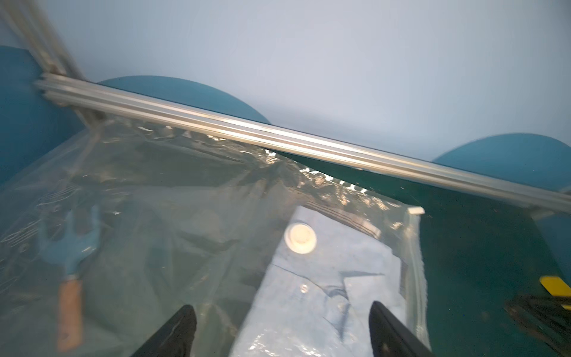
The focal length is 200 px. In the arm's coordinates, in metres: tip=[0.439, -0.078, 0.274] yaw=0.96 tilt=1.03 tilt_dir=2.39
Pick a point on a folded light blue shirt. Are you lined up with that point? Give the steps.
Folded light blue shirt: pixel (309, 297)
Spot straight below the gripper: (246, 304)
Offset right in the image ~ 0.085 m
Offset up in the image ~ 0.008 m
Image right, in the arm's axes = (cos(yaw), sin(yaw)) = (cos(0.96), sin(0.96)) = (0.574, 0.819)
Image up, in the arm's axes = (-sin(yaw), cos(yaw)) = (-0.819, 0.574)
Move = offset right * image right + offset up * image up = 0.085 * (0.574, 0.819) + 0.008 * (-0.819, 0.574) = (0.042, 0.074) m
Goal = tip + move = (0.439, -0.078) + (0.042, 0.074) = (0.481, -0.004) m
Length of the move = sqrt(0.042**2 + 0.074**2) = 0.085 m
Lined up (within 0.02 m)? 0.085 >= 0.02, so no
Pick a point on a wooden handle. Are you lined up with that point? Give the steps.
Wooden handle: pixel (70, 312)
Spot straight below the gripper: (246, 304)
Offset right in the image ~ -0.232 m
Offset up in the image ~ -0.010 m
Image right, in the arm's axes = (cos(yaw), sin(yaw)) = (cos(0.96), sin(0.96)) = (0.574, 0.819)
Image up, in the arm's axes = (-sin(yaw), cos(yaw)) = (-0.819, 0.574)
Move = offset right * image right + offset up * image up = -0.232 * (0.574, 0.819) + (-0.010) * (-0.819, 0.574) = (-0.125, -0.196) m
Goal = tip + move = (0.439, -0.078) + (-0.125, -0.196) = (0.314, -0.274) m
Length of the move = sqrt((-0.125)**2 + (-0.196)**2) = 0.232 m
Lined up (within 0.02 m)? 0.232 >= 0.02, so no
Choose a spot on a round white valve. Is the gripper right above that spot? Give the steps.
Round white valve: pixel (300, 237)
Spot straight below the gripper: (246, 304)
Offset right in the image ~ 0.075 m
Offset up in the image ~ 0.088 m
Image right, in the arm's axes = (cos(yaw), sin(yaw)) = (cos(0.96), sin(0.96)) = (0.574, 0.819)
Image up, in the arm's axes = (-sin(yaw), cos(yaw)) = (-0.819, 0.574)
Move = offset right * image right + offset up * image up = 0.075 * (0.574, 0.819) + 0.088 * (-0.819, 0.574) = (-0.029, 0.112) m
Goal = tip + move = (0.439, -0.078) + (-0.029, 0.112) = (0.410, 0.034) m
Length of the move = sqrt((-0.029)**2 + 0.112**2) = 0.116 m
Lined up (within 0.02 m)? 0.116 >= 0.02, so no
